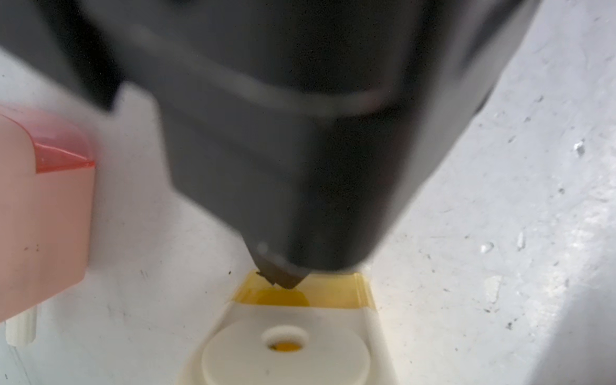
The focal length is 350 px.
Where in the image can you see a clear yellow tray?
(335, 295)

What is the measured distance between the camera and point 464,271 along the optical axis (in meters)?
0.125

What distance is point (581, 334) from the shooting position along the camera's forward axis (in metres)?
0.122

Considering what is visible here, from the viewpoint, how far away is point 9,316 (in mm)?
107

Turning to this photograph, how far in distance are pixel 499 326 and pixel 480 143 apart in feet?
0.194

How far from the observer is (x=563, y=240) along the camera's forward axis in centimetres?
11.9

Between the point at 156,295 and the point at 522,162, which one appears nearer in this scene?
the point at 522,162

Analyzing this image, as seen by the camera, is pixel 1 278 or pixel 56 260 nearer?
pixel 1 278

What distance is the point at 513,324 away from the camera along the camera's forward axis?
125 mm

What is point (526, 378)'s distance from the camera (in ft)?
0.414

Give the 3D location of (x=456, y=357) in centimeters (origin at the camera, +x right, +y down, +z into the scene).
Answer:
(5.3, 5.7, 12.9)

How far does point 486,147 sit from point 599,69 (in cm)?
3.3

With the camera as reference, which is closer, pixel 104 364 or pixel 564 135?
pixel 564 135

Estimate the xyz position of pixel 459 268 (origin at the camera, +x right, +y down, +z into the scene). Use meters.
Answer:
(0.051, 0.025, 0.125)

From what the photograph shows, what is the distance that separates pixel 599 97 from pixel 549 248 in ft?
0.140

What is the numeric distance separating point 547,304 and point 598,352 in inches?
0.88

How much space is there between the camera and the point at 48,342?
0.152 m

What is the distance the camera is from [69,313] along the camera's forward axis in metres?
0.148
